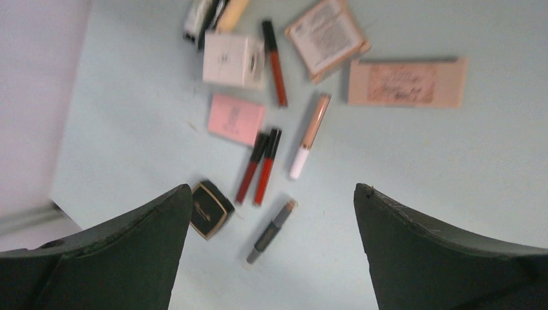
<question>By how much, and which way, is the small white box at (234,51) off to the side of the gripper? Give it in inches.</question>
<answer>left 1.7</answer>
<question>How far forward must the end effector still travel before its fingertips draw level with the small white box at (234,51)? Give it in inches. Just the number.</question>
<answer>7.9</answer>
